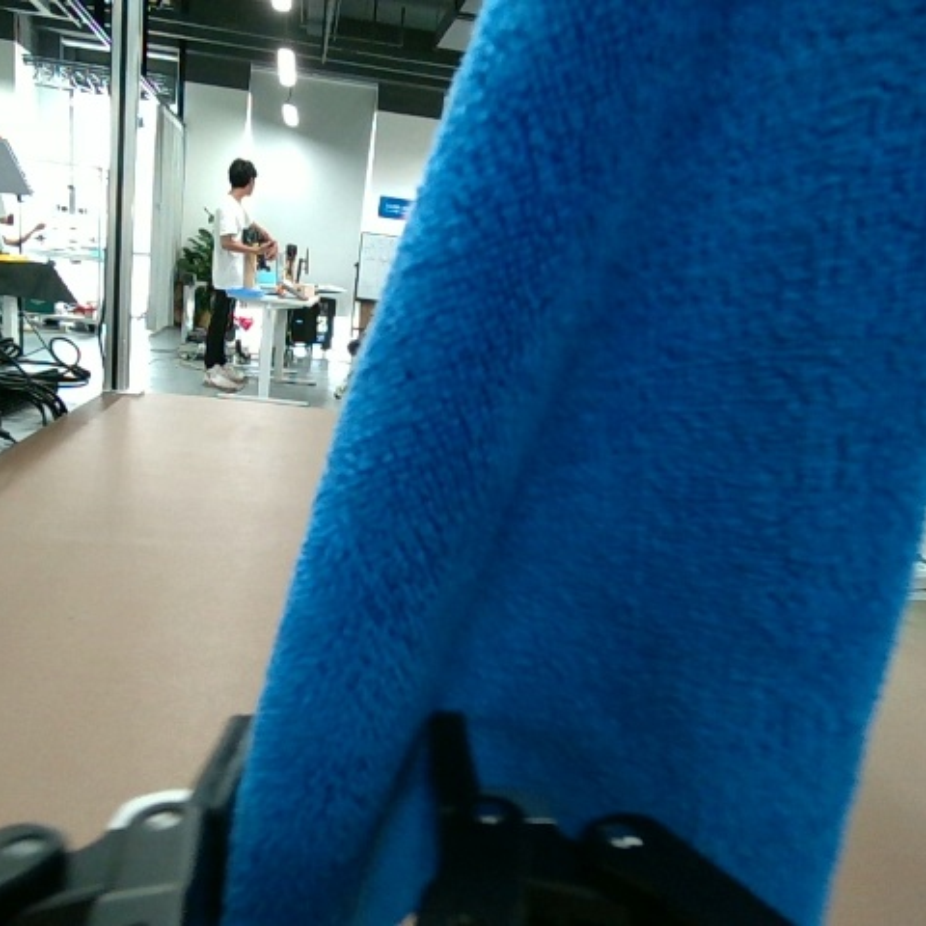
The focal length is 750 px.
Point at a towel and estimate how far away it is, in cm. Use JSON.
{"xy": [631, 471], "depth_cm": 14.0}
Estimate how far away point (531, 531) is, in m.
0.147
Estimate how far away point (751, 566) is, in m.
0.135
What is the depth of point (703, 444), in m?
0.135
